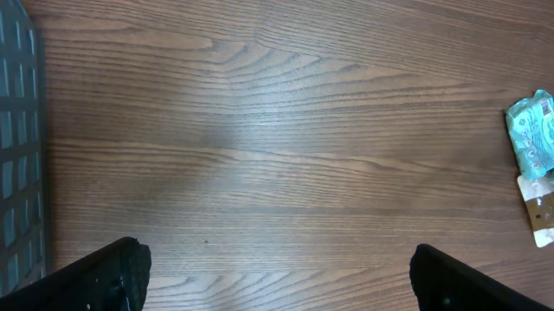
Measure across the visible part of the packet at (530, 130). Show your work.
Actual size: about 12.5 cm
Edges: (530, 98), (530, 179)
Size in pixels = 179 - 98 = 81 px
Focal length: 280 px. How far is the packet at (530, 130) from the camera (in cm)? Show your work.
Depth = focal length * actual size / size in pixels = 280 * 12.5 / 81 = 43.2 cm
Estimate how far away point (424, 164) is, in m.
0.407
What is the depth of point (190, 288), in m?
0.349
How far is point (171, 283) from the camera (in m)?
0.341
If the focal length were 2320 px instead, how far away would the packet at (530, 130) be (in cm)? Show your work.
Depth = focal length * actual size / size in pixels = 2320 * 12.5 / 81 = 358.0 cm
